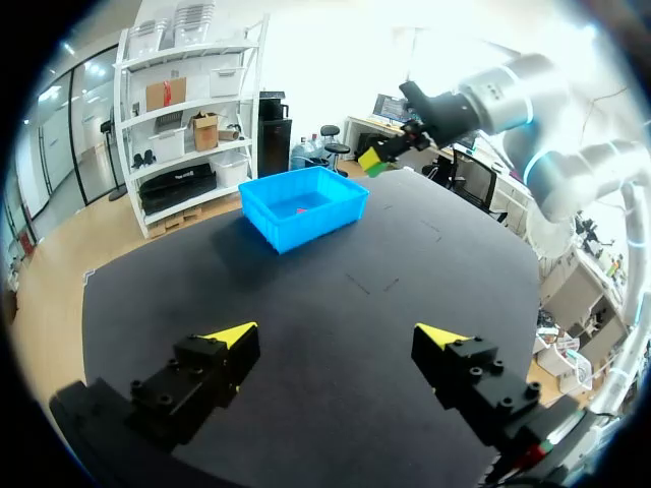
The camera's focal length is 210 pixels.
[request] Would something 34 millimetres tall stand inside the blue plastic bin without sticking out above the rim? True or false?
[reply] True
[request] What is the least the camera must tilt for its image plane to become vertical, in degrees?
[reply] 39°
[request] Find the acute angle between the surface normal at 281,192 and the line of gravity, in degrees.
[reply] 84°
